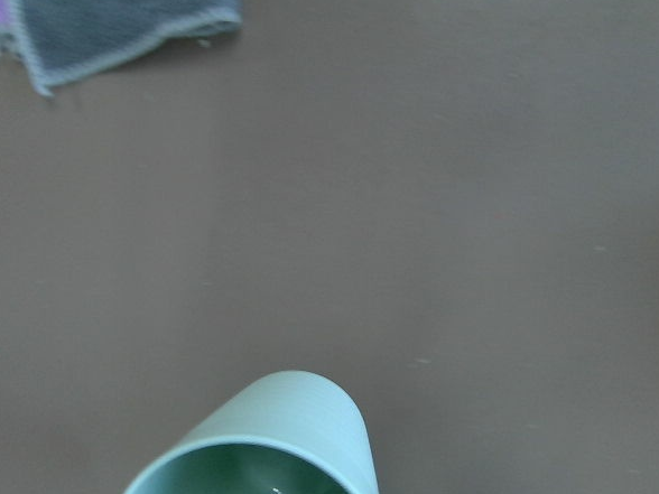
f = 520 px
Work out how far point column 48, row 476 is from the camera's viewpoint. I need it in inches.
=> 10.9 inches
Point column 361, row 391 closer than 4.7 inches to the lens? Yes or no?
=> no
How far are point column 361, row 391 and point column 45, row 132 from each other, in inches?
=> 7.9 inches
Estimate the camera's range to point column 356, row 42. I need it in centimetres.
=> 22.9 centimetres
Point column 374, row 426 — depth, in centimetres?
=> 24.4 centimetres
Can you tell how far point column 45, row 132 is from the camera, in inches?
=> 10.2 inches
